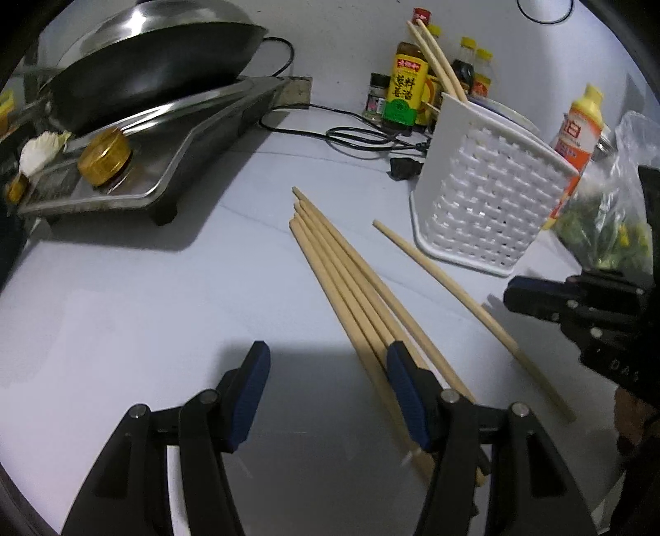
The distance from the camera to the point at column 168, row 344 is 0.123m.
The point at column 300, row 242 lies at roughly 0.179m from the camera.
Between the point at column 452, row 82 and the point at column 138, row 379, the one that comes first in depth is the point at column 138, row 379.
